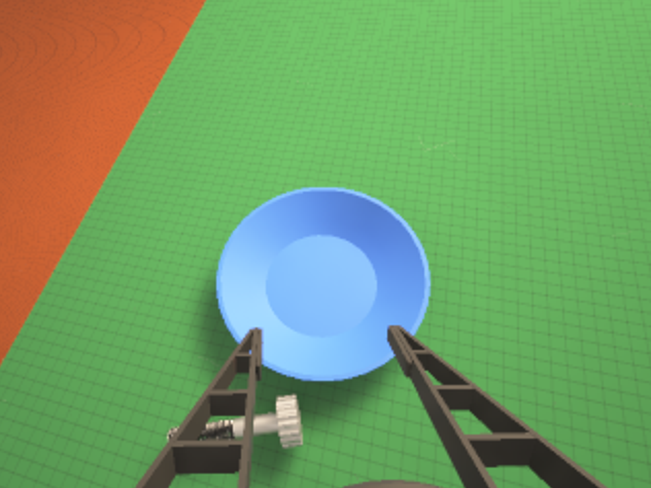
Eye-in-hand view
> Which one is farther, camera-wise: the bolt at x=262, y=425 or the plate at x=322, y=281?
plate
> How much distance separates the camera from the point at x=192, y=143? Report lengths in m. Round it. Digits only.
0.35
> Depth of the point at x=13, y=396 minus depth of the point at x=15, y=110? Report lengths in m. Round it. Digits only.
-1.49
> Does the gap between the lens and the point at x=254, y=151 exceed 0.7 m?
No
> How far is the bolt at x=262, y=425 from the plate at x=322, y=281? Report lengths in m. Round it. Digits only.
0.11
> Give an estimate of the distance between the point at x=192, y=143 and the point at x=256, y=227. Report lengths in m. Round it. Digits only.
0.13
